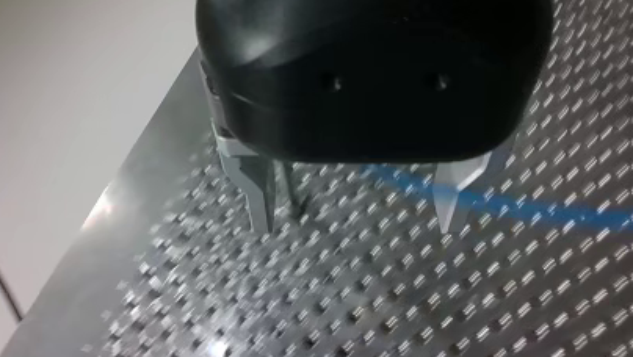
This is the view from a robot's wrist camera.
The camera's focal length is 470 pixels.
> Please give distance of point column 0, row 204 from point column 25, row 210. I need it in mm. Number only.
22
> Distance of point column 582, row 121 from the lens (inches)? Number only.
13.1
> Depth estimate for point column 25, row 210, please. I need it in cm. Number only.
33.6
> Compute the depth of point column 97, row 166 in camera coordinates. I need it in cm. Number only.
35.3
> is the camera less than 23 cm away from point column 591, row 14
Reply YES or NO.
NO
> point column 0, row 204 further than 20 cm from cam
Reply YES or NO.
YES
